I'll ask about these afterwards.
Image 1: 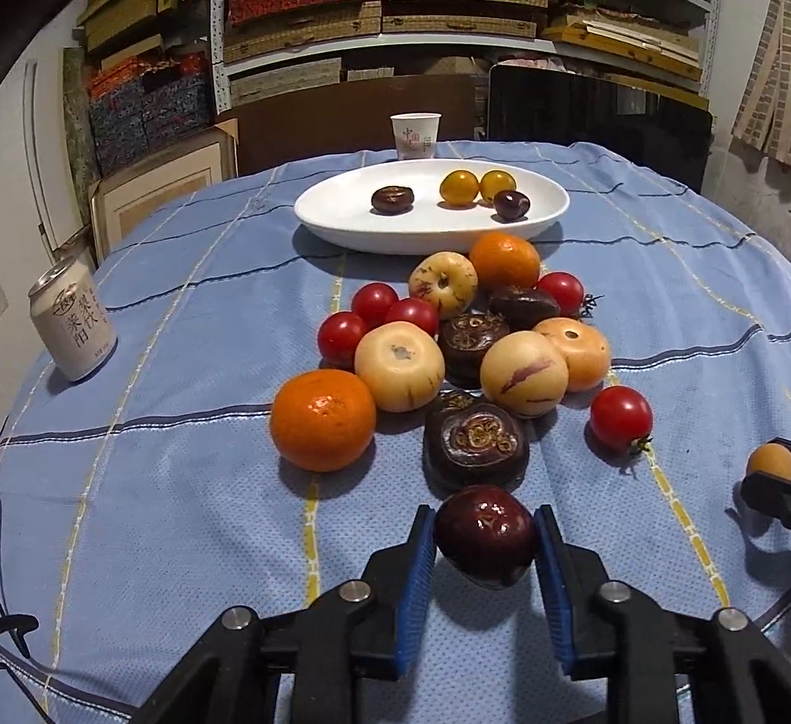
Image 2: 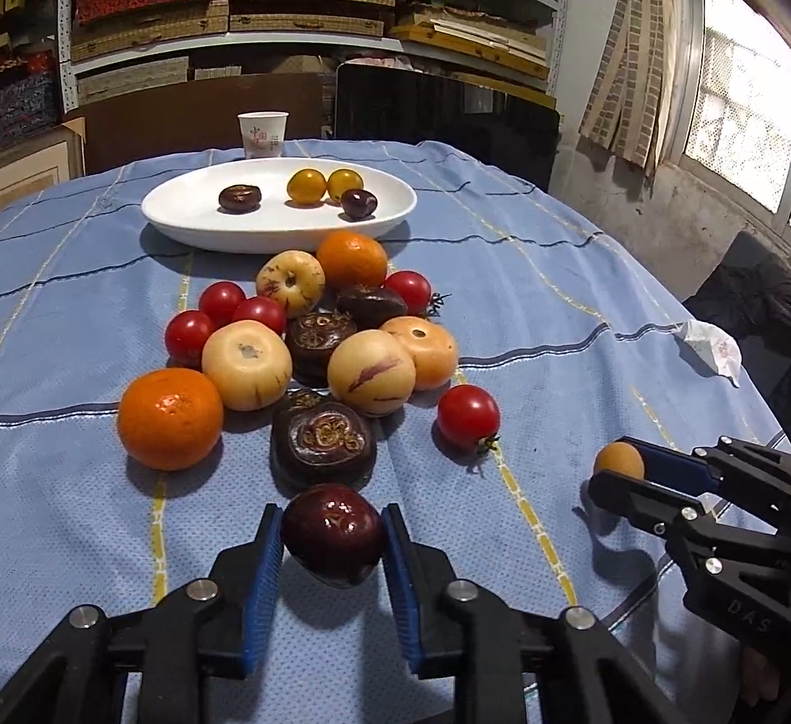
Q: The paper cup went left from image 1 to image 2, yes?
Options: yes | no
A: yes
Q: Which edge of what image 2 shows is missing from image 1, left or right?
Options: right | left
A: right
